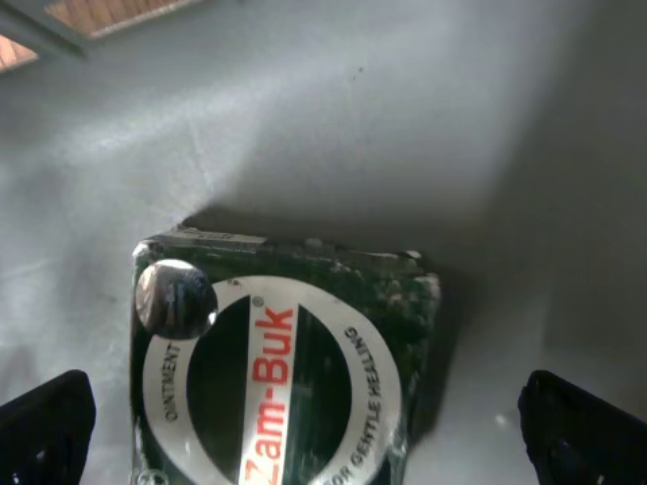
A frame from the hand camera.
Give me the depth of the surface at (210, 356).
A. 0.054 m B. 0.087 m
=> B.
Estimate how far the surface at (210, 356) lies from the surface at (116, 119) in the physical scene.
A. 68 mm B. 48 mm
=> A.
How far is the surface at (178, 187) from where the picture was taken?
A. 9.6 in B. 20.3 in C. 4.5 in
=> C.
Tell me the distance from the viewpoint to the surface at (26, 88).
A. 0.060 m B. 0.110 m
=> B.
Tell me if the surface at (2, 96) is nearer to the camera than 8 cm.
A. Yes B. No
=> B.
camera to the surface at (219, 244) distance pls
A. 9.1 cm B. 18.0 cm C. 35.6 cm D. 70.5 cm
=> A.
